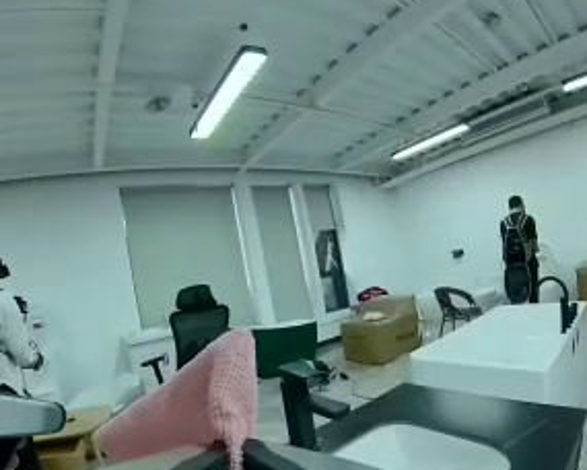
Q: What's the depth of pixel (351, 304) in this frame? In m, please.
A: 4.841 meters.
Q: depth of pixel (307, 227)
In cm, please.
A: 476.6 centimeters.
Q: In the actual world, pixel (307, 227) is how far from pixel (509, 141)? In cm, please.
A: 306.3 centimeters.
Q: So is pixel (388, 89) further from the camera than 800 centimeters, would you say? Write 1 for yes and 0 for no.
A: 0
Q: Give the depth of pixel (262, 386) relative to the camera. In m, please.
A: 2.983 meters.
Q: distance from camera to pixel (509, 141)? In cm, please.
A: 384.5 centimeters.
